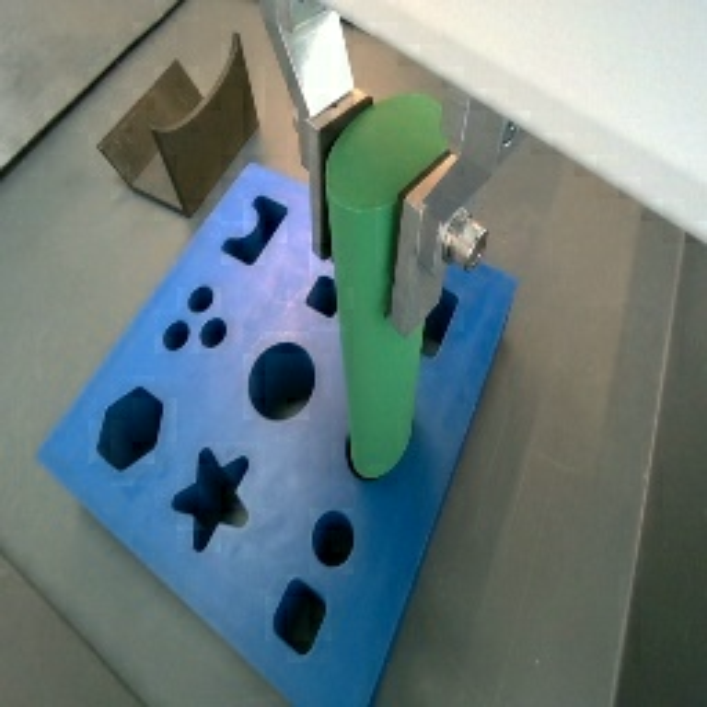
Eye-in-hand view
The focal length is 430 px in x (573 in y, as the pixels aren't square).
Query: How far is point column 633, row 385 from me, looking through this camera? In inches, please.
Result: About 12.0 in.
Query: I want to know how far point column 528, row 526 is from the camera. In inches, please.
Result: I'd say 10.7 in.
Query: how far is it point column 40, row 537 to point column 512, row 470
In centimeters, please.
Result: Around 32.7 cm.
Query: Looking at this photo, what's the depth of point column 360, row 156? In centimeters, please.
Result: Point column 360, row 156 sits about 12.9 cm away.
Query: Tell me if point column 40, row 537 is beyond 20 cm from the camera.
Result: yes
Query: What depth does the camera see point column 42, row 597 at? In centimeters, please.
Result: Estimated at 27.9 cm.
